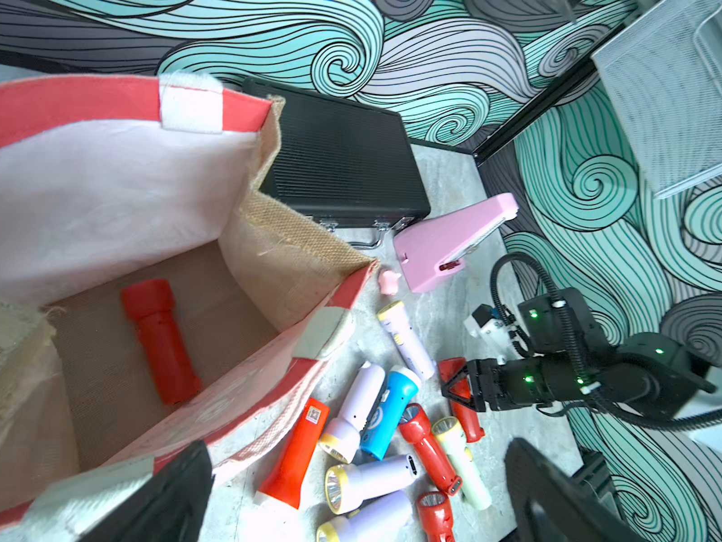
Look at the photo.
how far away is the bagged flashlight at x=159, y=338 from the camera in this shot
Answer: 30.7 centimetres
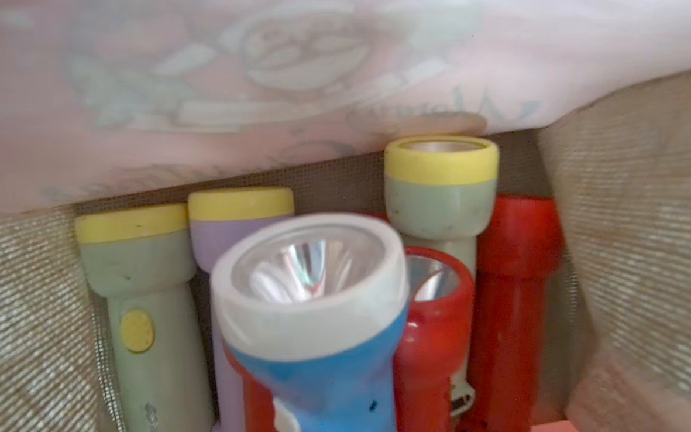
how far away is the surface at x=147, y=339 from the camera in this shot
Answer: 16.9 centimetres
